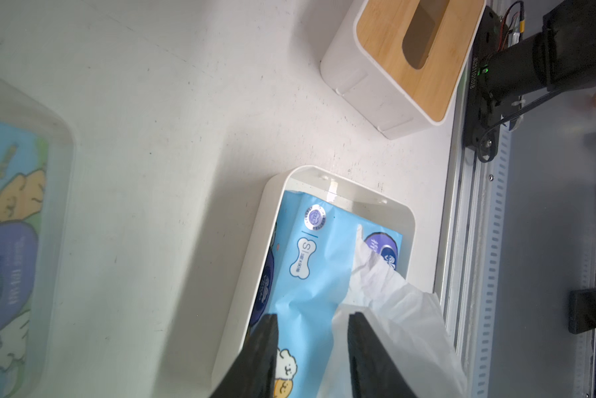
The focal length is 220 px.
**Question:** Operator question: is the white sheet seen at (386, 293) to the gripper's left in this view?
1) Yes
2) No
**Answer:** 2

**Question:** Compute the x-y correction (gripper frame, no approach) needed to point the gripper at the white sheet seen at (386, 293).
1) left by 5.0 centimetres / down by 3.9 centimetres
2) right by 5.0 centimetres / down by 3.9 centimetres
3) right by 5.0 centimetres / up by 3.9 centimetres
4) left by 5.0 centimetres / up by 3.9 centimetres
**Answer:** 2

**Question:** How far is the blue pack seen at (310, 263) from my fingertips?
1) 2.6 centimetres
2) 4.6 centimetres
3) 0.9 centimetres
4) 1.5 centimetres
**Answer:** 2

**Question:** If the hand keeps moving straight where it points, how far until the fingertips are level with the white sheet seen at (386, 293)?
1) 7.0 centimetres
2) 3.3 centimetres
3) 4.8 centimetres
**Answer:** 3

